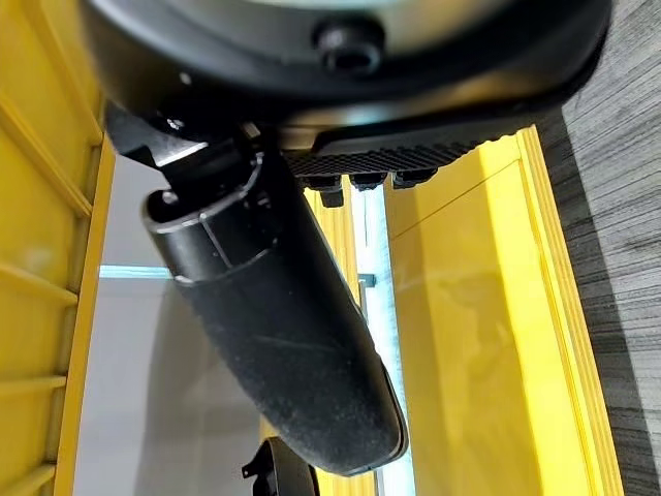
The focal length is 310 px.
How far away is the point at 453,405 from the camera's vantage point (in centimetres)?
66.1

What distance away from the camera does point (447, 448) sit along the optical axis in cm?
67.8

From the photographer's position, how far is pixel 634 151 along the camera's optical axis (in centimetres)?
53.1

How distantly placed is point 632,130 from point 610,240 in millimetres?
192

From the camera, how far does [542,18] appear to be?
4.1 centimetres

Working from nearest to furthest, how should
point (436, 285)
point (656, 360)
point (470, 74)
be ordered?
point (470, 74), point (656, 360), point (436, 285)

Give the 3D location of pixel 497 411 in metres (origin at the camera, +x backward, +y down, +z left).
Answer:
(-0.558, 0.276, -0.301)

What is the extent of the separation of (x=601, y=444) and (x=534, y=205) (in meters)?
0.363

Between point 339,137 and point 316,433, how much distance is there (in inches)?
2.68

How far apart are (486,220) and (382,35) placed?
24.95 inches

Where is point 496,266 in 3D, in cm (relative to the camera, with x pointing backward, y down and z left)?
(-57.5, 1.4, -30.8)

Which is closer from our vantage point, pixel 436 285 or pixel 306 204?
pixel 306 204

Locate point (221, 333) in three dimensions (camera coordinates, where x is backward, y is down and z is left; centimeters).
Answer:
(-6.3, 1.5, 2.2)

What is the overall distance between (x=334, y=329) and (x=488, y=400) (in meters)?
0.640

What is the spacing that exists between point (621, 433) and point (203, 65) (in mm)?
780

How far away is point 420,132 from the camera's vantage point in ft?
0.202

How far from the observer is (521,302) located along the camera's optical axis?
52.5cm

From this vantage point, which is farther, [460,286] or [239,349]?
[460,286]

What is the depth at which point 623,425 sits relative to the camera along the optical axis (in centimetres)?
52.3

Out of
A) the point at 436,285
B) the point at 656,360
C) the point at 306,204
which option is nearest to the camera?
the point at 306,204

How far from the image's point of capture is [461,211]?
0.658 metres

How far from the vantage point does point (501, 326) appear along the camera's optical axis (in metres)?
0.559

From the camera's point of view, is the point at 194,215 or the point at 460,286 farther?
the point at 460,286
